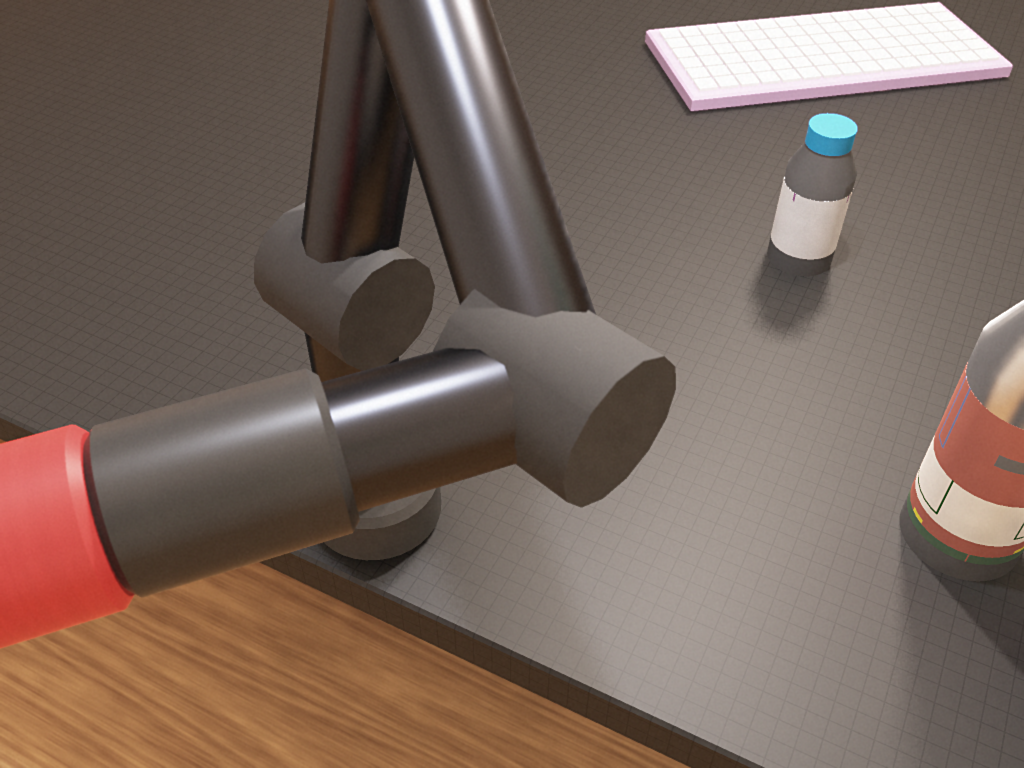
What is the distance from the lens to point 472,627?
503 millimetres

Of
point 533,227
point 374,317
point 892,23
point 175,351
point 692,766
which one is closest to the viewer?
point 533,227

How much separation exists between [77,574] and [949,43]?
902mm

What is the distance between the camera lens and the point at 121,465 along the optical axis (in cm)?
27.2

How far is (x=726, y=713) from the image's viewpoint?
0.471m

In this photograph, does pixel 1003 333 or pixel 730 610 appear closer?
pixel 1003 333

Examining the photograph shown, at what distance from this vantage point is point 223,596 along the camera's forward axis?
123.0 cm

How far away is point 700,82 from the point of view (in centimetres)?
86.1

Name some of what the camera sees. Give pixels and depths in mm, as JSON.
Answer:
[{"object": "keyboard", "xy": [822, 56], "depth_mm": 895}]

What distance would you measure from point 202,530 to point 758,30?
815mm

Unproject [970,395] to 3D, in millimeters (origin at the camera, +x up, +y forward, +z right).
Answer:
(-5, 465, 213)

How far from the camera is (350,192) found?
0.396 m

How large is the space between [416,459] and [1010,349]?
0.951ft

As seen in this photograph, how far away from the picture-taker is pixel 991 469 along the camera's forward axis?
18.48 inches

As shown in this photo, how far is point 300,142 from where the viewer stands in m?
0.822

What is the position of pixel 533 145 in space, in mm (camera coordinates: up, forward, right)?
(79, 330, 7)

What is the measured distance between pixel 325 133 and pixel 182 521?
0.587ft

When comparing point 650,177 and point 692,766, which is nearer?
point 692,766
